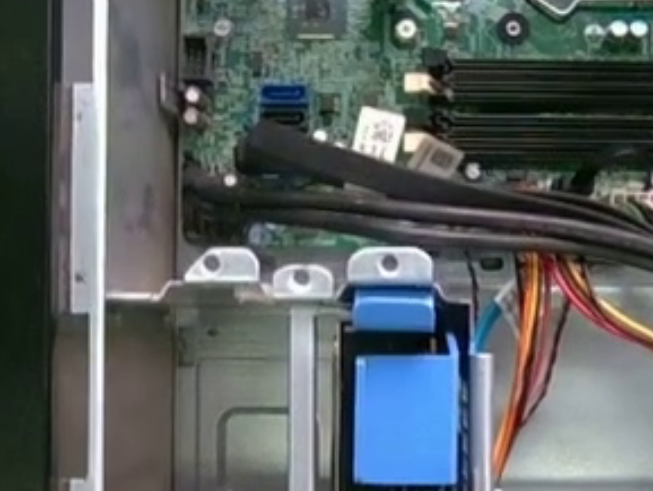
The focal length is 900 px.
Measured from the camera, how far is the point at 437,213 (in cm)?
24.9

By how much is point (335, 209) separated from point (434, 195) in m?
0.028

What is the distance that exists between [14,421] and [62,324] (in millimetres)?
20

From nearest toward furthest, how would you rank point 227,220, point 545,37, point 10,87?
point 10,87 → point 227,220 → point 545,37

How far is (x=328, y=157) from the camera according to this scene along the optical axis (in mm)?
255

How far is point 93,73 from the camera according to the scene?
0.180m

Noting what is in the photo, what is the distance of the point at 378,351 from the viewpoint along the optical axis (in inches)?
7.15

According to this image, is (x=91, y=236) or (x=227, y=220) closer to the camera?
(x=91, y=236)

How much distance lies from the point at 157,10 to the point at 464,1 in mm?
108

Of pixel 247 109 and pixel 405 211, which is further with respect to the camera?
pixel 247 109

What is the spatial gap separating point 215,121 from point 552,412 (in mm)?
163

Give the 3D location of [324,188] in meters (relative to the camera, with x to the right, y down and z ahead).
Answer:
(0.000, -0.016, 0.262)

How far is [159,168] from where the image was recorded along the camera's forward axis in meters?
0.310

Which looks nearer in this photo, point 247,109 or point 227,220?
point 227,220

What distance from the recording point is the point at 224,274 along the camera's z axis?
182 millimetres

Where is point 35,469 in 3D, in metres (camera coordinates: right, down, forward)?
(-0.053, 0.041, 0.167)

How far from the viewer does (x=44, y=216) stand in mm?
170

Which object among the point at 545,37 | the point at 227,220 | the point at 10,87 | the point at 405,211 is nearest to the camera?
the point at 10,87

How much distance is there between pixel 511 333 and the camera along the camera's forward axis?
0.279m

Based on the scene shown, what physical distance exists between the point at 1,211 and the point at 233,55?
173mm

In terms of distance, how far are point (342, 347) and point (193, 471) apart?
0.167m

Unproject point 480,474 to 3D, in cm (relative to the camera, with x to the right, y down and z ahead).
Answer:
(3.3, 4.9, 18.7)

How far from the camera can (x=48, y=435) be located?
168mm
